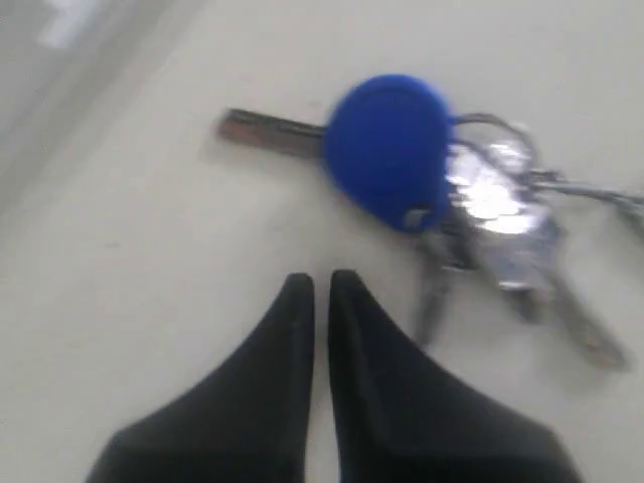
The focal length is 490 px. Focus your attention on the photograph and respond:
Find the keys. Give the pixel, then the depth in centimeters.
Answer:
[493,216], 12.0 centimeters

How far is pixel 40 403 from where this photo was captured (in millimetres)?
133

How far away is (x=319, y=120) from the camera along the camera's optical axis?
0.432ft

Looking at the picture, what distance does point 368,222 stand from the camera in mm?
127

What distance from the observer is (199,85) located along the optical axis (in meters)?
0.138

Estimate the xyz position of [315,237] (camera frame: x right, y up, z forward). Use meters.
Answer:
(-0.001, -0.005, 0.129)

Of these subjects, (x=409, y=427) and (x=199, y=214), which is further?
(x=199, y=214)

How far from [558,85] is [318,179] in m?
0.064

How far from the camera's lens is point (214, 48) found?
0.454ft

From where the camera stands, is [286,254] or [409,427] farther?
[286,254]

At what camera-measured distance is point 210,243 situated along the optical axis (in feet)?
0.433

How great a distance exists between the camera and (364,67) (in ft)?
0.432

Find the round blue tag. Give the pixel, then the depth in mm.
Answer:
(387, 152), 121 mm

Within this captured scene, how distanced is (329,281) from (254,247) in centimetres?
2.2

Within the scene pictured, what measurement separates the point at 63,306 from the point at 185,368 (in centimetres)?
3.8

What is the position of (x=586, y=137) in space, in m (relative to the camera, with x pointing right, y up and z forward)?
(0.065, 0.020, 0.122)

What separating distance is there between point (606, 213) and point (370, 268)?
5.8 centimetres

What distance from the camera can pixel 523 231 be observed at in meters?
0.119
